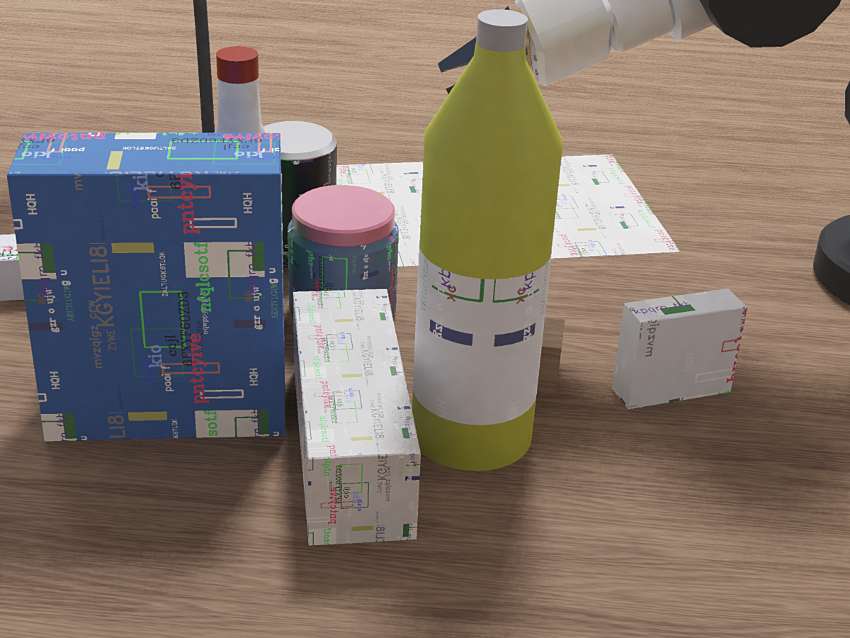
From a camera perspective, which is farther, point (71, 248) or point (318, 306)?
point (318, 306)

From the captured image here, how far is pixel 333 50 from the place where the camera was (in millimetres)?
1589

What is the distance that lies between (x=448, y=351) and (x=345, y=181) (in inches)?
18.15

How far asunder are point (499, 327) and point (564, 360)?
19.6 centimetres

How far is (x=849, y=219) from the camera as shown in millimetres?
1182

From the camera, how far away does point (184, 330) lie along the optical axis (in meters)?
0.875

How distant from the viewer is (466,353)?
85.5 cm

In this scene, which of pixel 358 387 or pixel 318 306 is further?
pixel 318 306

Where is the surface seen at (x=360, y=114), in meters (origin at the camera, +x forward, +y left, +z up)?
(1.426, 0.071, 0.225)

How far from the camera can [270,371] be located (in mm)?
899

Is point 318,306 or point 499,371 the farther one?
point 318,306

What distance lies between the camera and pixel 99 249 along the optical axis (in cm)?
83.6

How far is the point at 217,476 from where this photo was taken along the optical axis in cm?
88.9

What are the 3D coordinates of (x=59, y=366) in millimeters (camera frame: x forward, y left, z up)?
(881, 249, -32)

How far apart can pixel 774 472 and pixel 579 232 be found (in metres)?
0.364

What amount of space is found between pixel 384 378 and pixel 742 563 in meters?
0.262

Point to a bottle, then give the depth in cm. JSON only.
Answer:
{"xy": [484, 255], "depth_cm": 81.4}

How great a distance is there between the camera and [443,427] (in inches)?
35.17
